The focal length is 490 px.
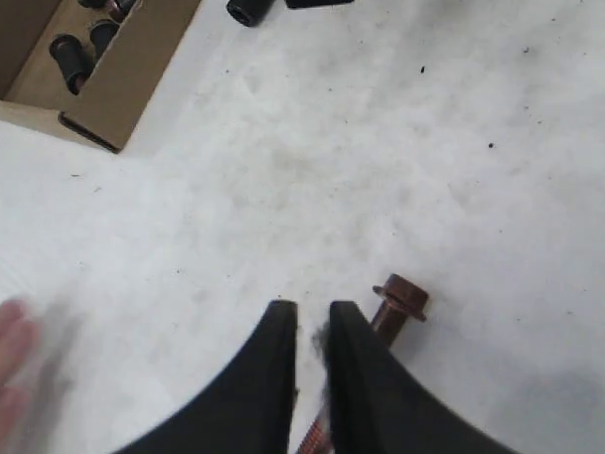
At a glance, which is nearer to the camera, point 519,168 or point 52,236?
point 519,168

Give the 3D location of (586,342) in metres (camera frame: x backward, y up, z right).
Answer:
(-0.144, -0.033, 0.082)

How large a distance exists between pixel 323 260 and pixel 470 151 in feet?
0.223

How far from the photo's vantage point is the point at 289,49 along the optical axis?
9.26 inches

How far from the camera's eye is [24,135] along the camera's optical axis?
30.4 cm

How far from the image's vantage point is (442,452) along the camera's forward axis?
6.3 centimetres

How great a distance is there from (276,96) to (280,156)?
0.033 metres

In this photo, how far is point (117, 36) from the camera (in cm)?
26.1

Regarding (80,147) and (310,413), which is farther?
(80,147)

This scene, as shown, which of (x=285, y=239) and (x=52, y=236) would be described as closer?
(x=285, y=239)

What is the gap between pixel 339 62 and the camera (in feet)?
0.720

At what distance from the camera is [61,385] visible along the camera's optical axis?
224mm

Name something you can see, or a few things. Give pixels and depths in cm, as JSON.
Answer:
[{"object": "cardboard box", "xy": [136, 75], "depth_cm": 27.5}]

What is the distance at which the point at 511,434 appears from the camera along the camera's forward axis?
145mm

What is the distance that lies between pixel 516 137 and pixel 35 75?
0.298 meters

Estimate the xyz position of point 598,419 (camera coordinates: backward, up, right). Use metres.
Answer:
(-0.137, -0.053, 0.081)

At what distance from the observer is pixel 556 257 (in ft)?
0.508

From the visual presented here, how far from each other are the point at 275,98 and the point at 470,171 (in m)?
0.098
